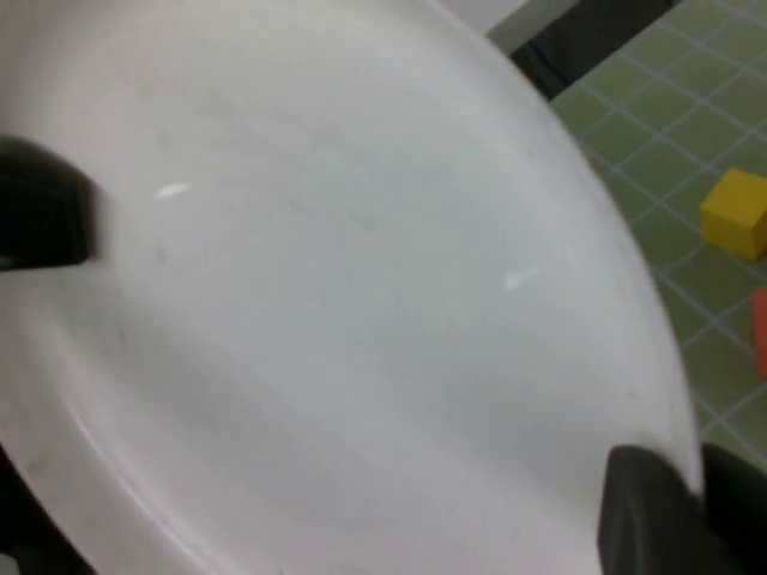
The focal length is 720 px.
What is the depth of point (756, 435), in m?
0.398
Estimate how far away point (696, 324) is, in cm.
44.4
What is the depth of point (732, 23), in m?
0.554
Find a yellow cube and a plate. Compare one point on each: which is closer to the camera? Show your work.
Yellow cube: pixel (737, 213), depth ~ 43.1 cm
Plate: pixel (334, 300), depth ~ 15.4 cm
Compare the depths: 15.4 < 43.1
Closer: plate
